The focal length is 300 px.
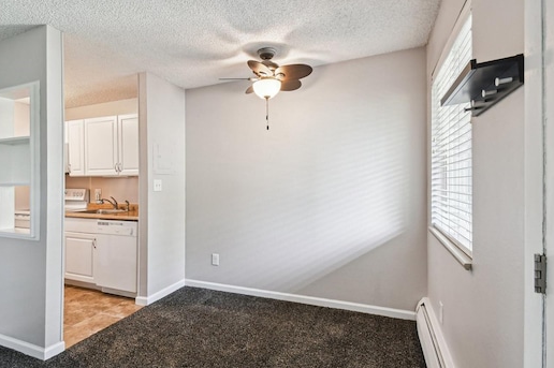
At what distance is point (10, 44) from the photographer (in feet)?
7.18

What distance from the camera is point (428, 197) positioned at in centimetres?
263

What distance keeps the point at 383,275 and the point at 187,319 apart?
185 cm

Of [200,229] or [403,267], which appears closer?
[403,267]

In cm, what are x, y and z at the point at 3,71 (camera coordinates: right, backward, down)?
(-216, -221, -89)

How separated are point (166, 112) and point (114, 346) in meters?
2.31

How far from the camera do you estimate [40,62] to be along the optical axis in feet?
6.74

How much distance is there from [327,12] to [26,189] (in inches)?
185

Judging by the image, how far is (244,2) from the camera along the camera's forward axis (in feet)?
6.33

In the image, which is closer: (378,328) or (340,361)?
(340,361)

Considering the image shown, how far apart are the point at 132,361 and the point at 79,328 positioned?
2.70ft

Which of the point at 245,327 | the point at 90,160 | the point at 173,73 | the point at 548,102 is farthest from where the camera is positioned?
the point at 90,160

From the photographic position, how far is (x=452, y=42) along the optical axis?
177cm

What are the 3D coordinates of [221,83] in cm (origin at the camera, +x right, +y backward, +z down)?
(-64, -338, -115)

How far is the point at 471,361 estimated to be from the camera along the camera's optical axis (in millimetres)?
1425

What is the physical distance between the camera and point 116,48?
8.13ft

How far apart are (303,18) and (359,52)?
817mm

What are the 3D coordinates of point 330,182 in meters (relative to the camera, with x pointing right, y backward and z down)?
(0.51, -3.00, -0.01)

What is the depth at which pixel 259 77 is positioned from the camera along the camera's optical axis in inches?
98.0

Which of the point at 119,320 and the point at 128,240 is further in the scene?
the point at 128,240

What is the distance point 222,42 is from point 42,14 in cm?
125

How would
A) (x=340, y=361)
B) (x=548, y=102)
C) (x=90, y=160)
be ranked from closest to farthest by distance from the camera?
1. (x=548, y=102)
2. (x=340, y=361)
3. (x=90, y=160)

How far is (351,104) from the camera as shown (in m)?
2.92
